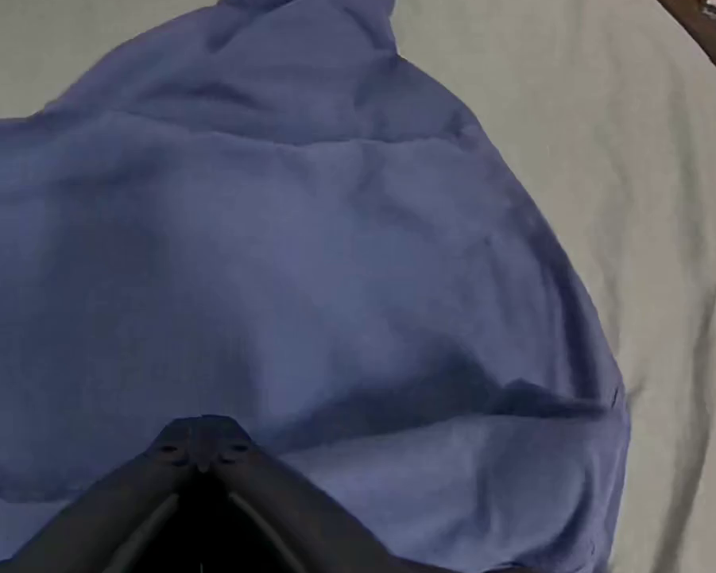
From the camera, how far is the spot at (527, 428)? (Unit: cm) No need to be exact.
Somewhere near 18 cm.
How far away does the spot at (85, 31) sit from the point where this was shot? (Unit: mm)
It's 223 mm away.
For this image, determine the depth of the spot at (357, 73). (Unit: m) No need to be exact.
0.23 m.
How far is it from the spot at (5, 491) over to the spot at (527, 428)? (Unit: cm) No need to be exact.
About 22 cm.
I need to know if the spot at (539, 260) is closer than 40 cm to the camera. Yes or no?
yes
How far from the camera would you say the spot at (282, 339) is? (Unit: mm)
Roughly 176 mm.
